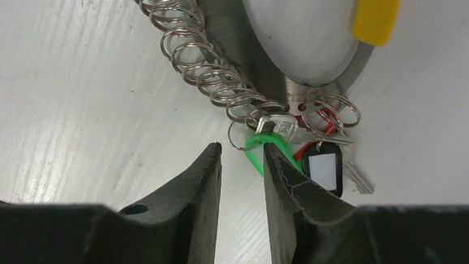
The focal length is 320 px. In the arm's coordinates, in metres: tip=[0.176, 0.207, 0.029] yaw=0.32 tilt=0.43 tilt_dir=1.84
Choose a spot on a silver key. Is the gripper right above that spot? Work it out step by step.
Silver key: at (365, 187)
Spot straight below the gripper: (241, 128)
Error right in the picture ~ 0.074 m
Error up in the picture ~ -0.043 m
Picture right, in the arm's axes = (cos(yaw), sin(yaw)) = (cos(0.32), sin(0.32)) = (0.949, 0.315)
Picture up, in the arm's axes = (-sin(yaw), cos(yaw)) = (-0.315, 0.949)
Move = error right * picture right + error up * picture up = 0.074 * (0.949, 0.315) + (-0.043) * (-0.315, 0.949) = (0.084, -0.017) m
Goal = tip + move = (0.176, 0.207) + (0.084, -0.017) = (0.260, 0.190) m
Distance to move = sqrt(0.084**2 + (-0.017)**2) = 0.086 m
Lined up (within 0.02 m)? 0.086 >= 0.02, so no
